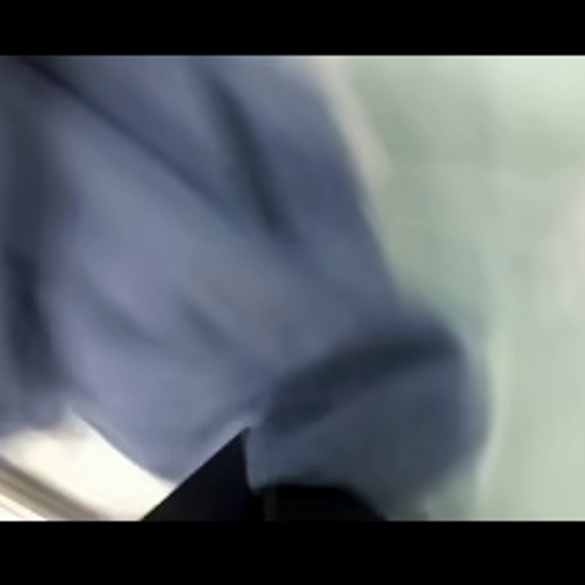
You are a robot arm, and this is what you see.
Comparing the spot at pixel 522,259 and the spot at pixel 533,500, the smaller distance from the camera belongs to the spot at pixel 522,259.
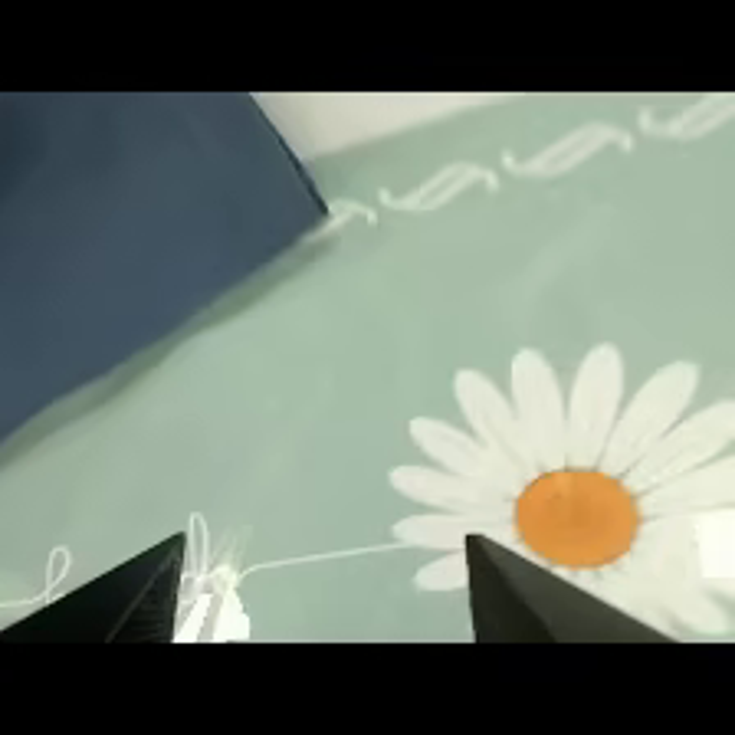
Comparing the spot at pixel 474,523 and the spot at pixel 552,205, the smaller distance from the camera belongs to the spot at pixel 552,205.
